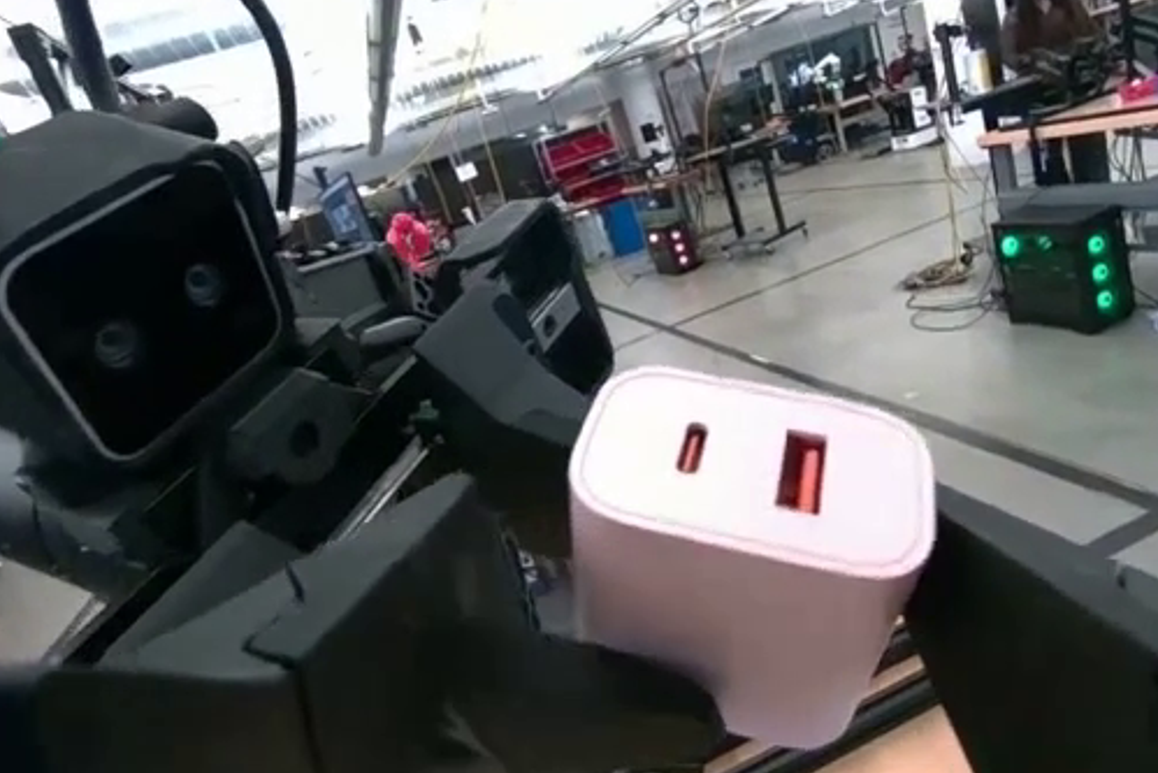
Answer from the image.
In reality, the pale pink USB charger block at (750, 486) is 4.0 centimetres wide.
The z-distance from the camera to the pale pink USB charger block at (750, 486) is 8.7 centimetres.
